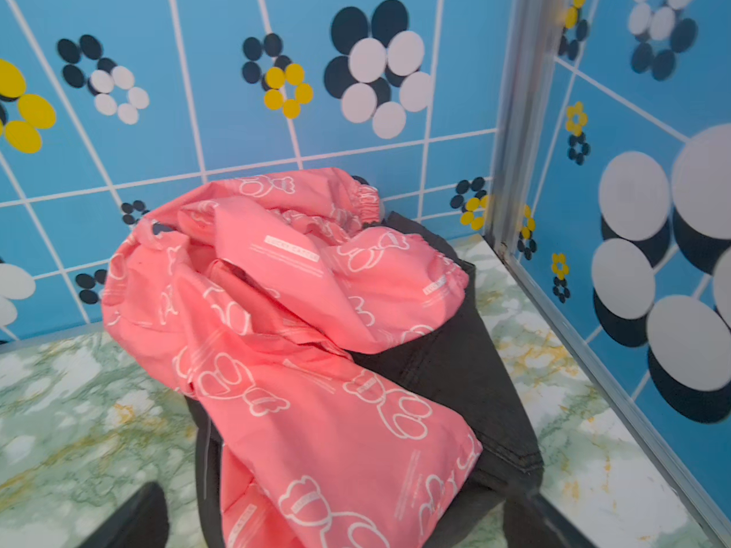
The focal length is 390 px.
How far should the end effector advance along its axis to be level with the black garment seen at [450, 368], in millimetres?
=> 204 millimetres
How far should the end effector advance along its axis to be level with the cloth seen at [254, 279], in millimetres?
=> 197 millimetres
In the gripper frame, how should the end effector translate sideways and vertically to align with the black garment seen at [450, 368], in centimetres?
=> 11 centimetres right, 13 centimetres down
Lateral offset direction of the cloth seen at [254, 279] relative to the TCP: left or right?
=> left
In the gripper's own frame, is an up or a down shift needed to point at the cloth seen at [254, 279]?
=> down
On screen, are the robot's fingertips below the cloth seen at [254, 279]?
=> yes
